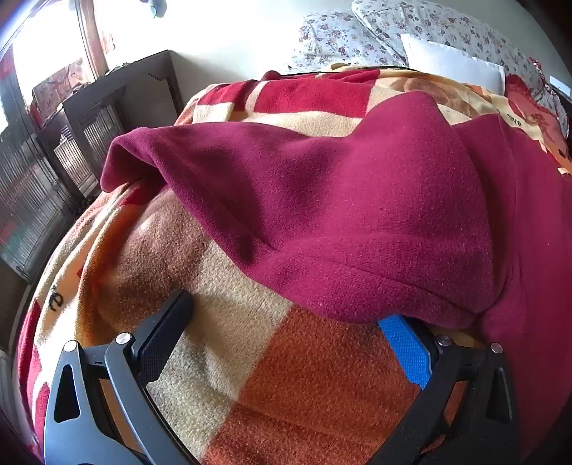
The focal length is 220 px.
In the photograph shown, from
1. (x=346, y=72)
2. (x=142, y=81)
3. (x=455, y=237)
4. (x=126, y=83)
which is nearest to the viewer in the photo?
(x=455, y=237)

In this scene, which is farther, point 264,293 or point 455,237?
point 264,293

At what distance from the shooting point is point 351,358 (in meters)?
0.08

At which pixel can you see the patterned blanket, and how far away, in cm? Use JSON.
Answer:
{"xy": [250, 357], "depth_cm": 8.7}

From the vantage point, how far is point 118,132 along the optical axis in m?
1.50

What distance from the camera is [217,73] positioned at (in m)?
1.07

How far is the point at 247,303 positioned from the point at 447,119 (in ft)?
0.73

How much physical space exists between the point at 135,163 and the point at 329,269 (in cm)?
17.1

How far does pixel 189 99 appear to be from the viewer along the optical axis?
1262mm

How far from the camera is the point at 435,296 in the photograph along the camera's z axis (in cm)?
6.1

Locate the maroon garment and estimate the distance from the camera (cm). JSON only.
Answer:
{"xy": [339, 214], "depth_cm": 9.5}

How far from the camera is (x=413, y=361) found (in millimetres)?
63

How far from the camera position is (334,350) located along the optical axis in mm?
87

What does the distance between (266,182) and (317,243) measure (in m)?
0.05

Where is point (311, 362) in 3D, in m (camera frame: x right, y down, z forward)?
(0.013, 0.056, 0.084)

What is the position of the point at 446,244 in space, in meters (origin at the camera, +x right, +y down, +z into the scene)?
(0.060, 0.004, 0.064)

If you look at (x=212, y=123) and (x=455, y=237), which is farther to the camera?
(x=212, y=123)

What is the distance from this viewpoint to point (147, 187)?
6.47 inches

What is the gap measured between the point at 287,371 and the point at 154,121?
1995mm
